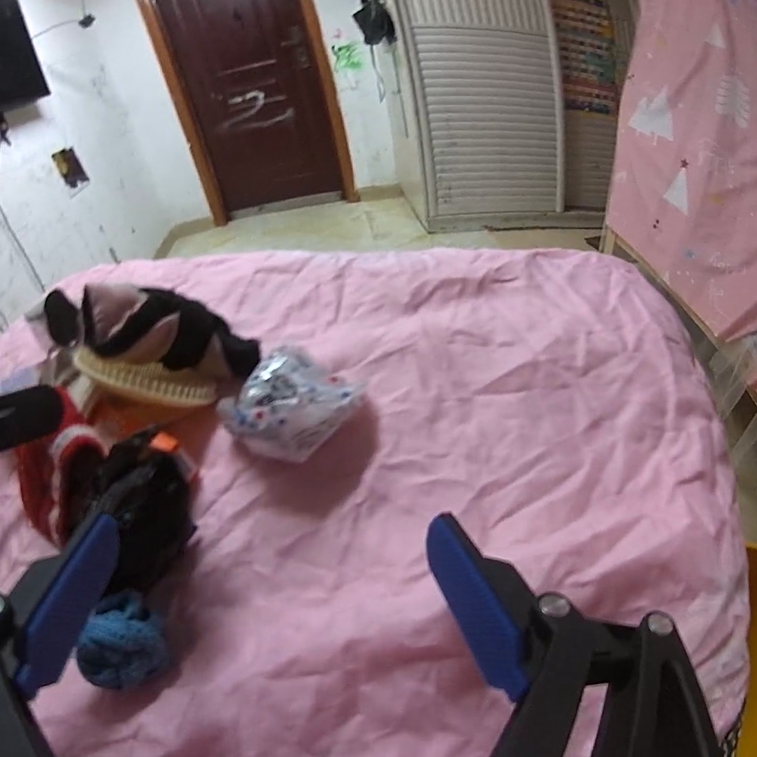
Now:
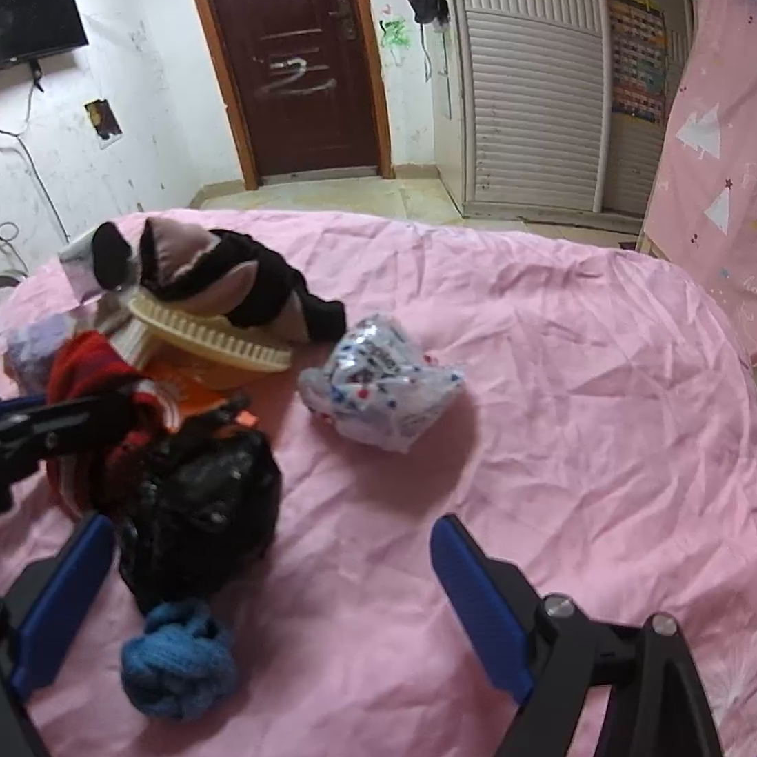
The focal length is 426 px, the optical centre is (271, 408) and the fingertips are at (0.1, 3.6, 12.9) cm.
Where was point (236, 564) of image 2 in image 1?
[157, 560]
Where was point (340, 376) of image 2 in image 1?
[247, 403]
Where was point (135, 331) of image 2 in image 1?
[82, 383]
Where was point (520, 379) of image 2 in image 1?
[423, 387]
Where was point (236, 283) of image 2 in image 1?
[161, 335]
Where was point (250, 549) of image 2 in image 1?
[166, 547]
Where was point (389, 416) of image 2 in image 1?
[282, 432]
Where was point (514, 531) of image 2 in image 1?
[411, 524]
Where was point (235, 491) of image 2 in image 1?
[141, 499]
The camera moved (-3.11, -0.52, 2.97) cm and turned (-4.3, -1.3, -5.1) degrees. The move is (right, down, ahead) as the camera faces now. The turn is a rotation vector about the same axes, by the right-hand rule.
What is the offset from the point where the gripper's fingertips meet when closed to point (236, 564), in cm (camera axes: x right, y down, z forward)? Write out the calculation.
Match in image 1: (157, 560)
Lens distortion: too large to triangulate
Depth ≈ 11.5 cm
Right of the camera ≈ -1.0 cm
Down from the camera ≈ 4.4 cm
Offset = (right, down, depth) - fingertips = (-1.0, 4.4, 11.5) - (0.1, 3.6, 12.9) = (-1.1, 0.8, -1.4) cm
Would closing now pinch that exact spot? yes
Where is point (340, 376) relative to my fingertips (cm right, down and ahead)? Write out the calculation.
Match in image 1: (247, 403)
Lens distortion: small
With the camera's turn undone = (247, 403) rotated by (4.3, 1.3, 5.1) degrees = (259, 369)
Parallax in x = 259 - 340 = -81 px
Pixels from centre = 259 - 271 = -12 px
Depth = (focal length × move right - pixels from centre × move ahead) / parallax = (426 × (-3.11) - (-12) × 2.97) / (-81) = (-1324.86 - (-35.64)) / (-81) = -1289.22 / (-81) = 15.9 cm
Right of the camera = (x - centre x) × depth / focal length = (340 - 271) × 15.9 / 426 = 2.6 cm
Down from the camera = (y - centre y) × depth / focal length = (376 - 408) × 15.9 / 426 = -1.2 cm
Offset = (right, down, depth) - fingertips = (2.6, -1.2, 15.9) - (0.1, 3.6, 12.9) = (2.5, -4.8, 3.0) cm
Would closing now pinch that exact spot? no
